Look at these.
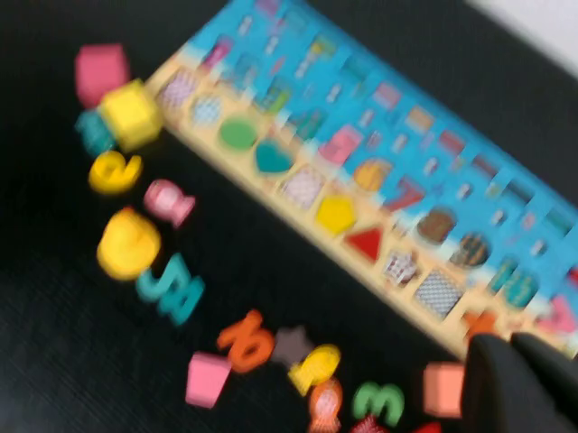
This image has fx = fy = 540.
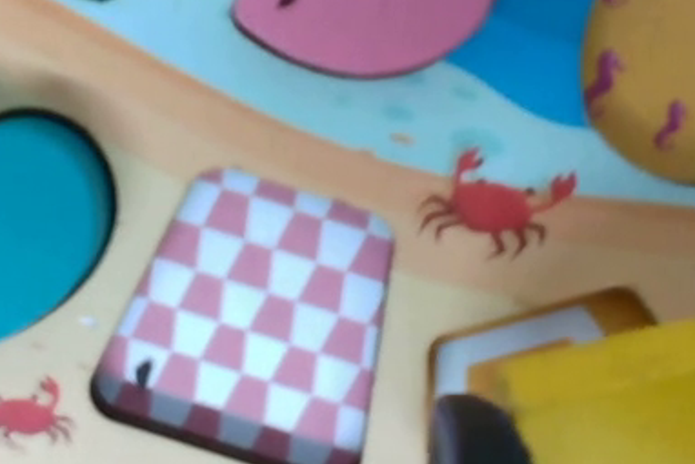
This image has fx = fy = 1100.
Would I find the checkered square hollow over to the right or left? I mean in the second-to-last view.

right

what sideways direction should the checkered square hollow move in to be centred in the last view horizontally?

right

